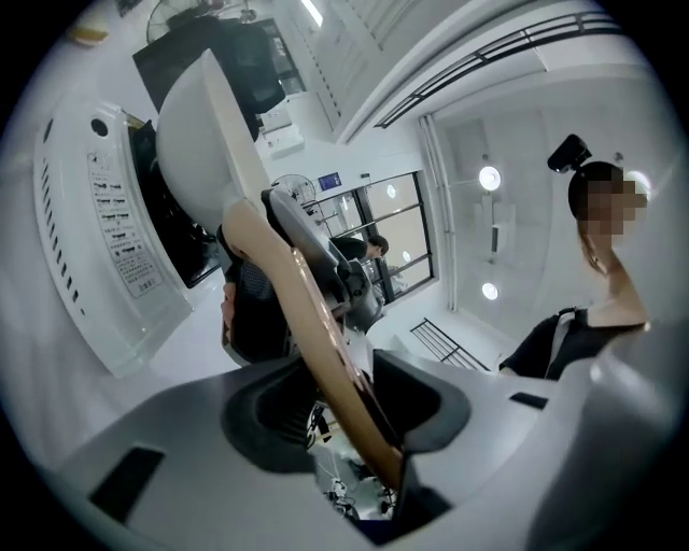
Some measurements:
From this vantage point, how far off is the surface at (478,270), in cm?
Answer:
427.1 centimeters
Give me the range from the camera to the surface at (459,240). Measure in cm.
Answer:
444.8 centimeters
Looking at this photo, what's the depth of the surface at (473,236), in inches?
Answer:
157.8 inches
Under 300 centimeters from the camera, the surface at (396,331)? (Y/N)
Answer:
N
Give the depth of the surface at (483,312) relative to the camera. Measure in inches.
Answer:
176.6 inches
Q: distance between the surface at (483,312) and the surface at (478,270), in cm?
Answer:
152.8 centimeters
